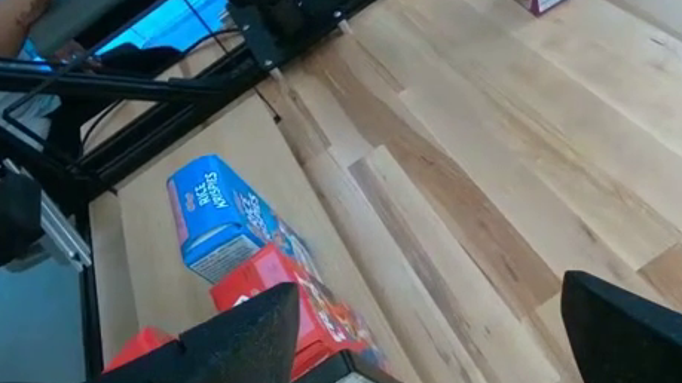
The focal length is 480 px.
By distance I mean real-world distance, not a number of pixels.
Work out how far the point at column 2, row 146 is from the point at column 676, row 207.
Around 688 millimetres

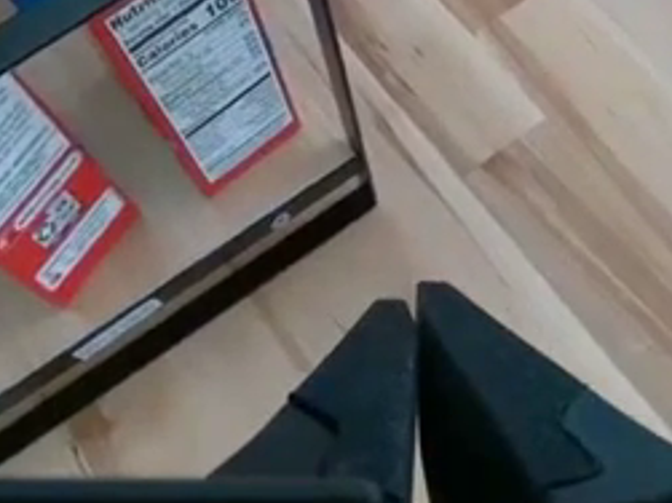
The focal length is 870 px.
Work out how far the point at column 357, row 223 is from the point at column 220, row 202.
Around 64 millimetres

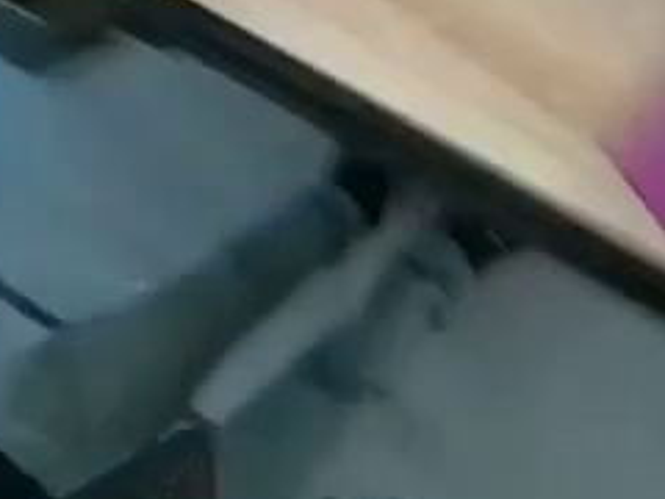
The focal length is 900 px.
Work out how far the point at column 530, row 101 is from the point at column 561, row 37.
Around 24 millimetres

